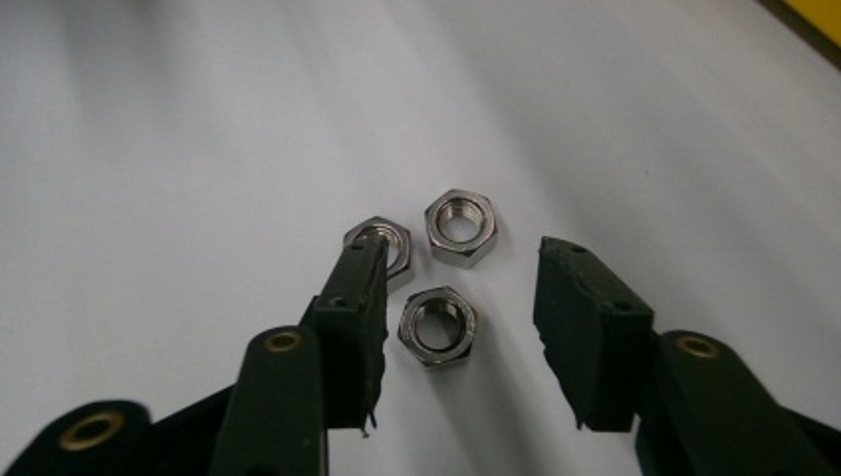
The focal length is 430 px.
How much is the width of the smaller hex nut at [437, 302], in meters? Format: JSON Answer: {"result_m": 0.024}
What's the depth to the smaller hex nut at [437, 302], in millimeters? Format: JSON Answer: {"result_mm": 127}
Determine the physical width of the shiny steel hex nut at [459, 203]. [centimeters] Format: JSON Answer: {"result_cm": 2.1}
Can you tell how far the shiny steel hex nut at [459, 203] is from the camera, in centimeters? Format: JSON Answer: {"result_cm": 13.7}
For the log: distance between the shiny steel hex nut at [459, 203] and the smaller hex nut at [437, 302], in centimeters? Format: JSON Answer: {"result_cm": 3.2}
